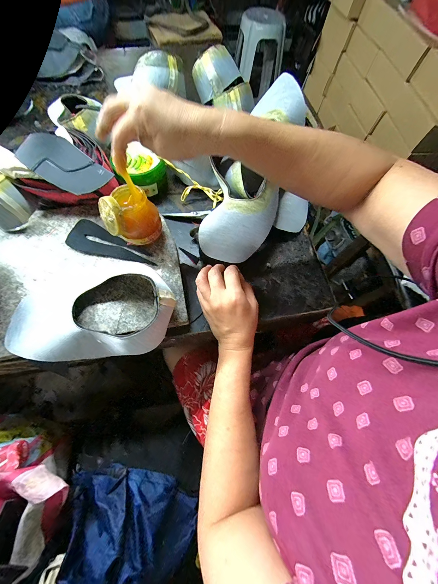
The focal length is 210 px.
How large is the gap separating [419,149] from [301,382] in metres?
0.739

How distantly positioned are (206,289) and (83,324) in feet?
0.639

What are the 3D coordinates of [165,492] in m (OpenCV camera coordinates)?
(-0.089, 0.333, 0.356)

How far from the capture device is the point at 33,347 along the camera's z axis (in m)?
0.295

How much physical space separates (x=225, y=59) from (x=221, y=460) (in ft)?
2.504

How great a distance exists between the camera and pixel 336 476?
0.565ft

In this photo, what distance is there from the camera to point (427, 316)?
19.9cm

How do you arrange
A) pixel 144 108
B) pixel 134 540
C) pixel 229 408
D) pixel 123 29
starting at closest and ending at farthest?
pixel 144 108, pixel 229 408, pixel 134 540, pixel 123 29

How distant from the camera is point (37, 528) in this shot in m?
0.337

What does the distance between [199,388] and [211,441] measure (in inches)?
7.31

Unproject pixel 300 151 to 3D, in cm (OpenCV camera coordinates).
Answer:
(9.3, -16.2, 24.6)

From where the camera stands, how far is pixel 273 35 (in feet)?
4.671

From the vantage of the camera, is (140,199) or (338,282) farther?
(338,282)

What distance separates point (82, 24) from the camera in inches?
46.96

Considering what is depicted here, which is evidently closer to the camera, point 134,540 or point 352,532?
point 352,532

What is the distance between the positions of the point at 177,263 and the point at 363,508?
1.141ft

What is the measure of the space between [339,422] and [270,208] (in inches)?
12.34

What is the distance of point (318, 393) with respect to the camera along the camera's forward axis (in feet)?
0.859

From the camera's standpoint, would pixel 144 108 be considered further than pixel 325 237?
No

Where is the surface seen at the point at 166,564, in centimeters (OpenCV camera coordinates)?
(-8.2, 42.3, 33.3)

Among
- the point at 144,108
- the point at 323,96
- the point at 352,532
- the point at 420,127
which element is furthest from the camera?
the point at 323,96

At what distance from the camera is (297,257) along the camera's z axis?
1.329 feet

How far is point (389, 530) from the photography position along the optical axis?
0.127m
